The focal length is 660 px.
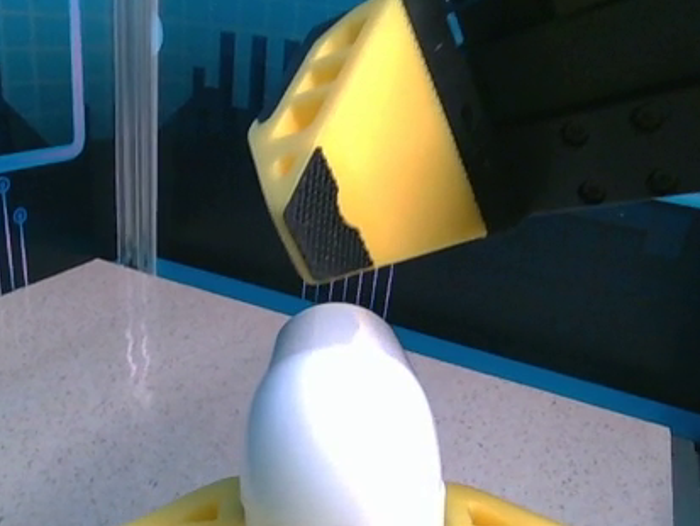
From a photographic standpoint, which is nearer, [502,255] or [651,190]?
[651,190]

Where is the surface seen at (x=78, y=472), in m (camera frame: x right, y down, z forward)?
(-0.200, 0.154, 0.476)

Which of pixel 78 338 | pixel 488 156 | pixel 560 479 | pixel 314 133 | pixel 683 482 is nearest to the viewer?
pixel 314 133

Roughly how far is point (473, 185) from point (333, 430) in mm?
96

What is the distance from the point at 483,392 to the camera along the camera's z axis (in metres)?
0.646

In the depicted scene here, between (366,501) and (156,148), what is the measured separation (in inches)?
33.47

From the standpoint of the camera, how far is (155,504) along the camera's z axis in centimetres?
45.5

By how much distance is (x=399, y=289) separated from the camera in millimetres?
775

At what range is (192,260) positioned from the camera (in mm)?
890

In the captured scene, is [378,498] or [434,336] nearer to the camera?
[378,498]

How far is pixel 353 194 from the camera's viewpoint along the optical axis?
0.116 meters

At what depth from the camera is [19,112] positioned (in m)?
0.704

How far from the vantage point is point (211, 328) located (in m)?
0.712

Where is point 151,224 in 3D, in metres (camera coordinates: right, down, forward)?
(-0.267, -0.051, 0.885)

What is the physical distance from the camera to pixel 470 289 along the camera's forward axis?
738 millimetres

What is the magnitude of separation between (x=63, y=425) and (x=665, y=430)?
0.539 m

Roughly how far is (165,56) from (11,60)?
0.613 feet

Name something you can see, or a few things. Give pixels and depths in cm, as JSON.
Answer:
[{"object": "white charging case", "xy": [343, 469], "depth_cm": 6.0}]
